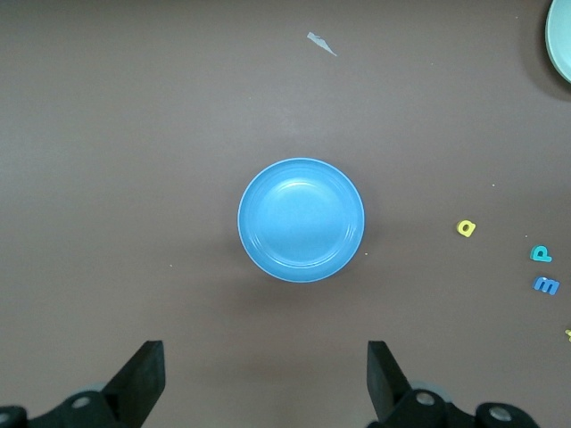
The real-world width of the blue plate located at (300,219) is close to 8 inches.
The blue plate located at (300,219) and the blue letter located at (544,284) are 17 inches apart.
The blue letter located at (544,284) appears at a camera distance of 22 inches.
